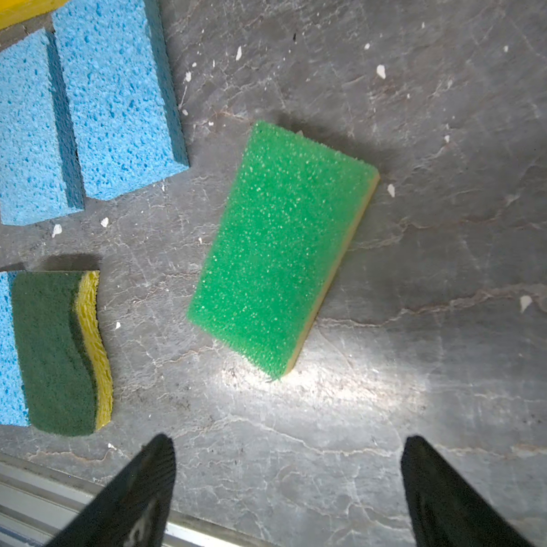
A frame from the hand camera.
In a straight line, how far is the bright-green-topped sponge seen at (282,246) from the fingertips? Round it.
~9 centimetres
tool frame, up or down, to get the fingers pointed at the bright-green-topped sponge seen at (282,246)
up
